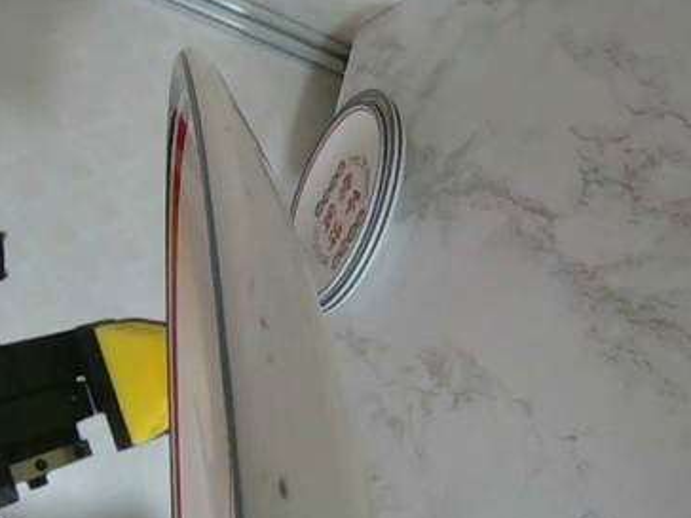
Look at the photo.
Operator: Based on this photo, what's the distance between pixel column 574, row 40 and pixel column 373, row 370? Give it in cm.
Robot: 27.4 centimeters
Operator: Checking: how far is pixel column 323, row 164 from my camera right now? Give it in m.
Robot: 0.705 meters
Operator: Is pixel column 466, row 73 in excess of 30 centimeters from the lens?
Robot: yes
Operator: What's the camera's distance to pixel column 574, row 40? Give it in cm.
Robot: 46.0 centimeters
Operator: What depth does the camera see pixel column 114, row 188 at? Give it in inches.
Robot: 30.8 inches
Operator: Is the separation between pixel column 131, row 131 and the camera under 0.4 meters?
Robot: no
